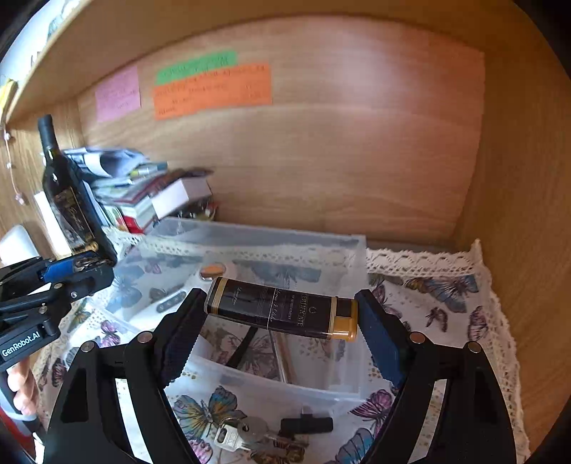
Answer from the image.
1. At what distance from the camera does the spot at [461, 313] appear? In inches, please. A rough figure will do. Answer in JSON.
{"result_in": 8}
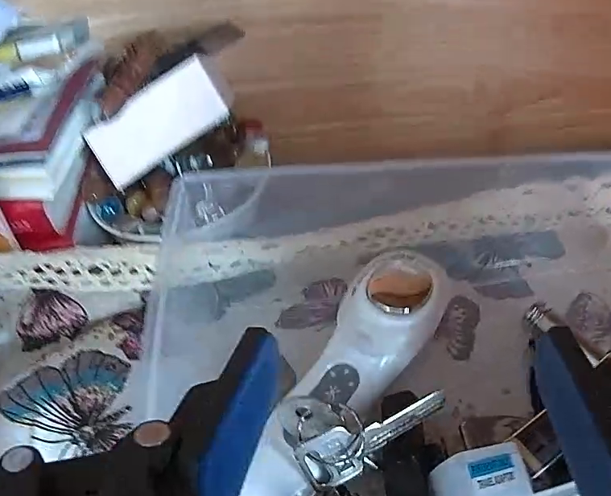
2. At what distance from the camera does the spot at [145, 136] appear? In inches, please. A rough figure will do. Answer in JSON.
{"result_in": 9}
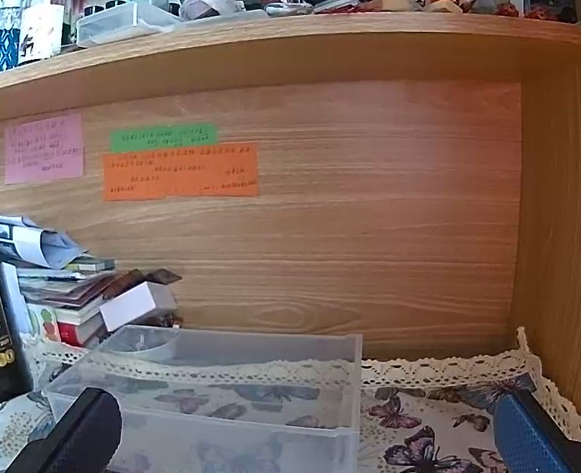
3. At what distance from the camera does the spot at [452, 253] appear? In inches, please. A rough figure will do. Answer in JSON.
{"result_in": 20}
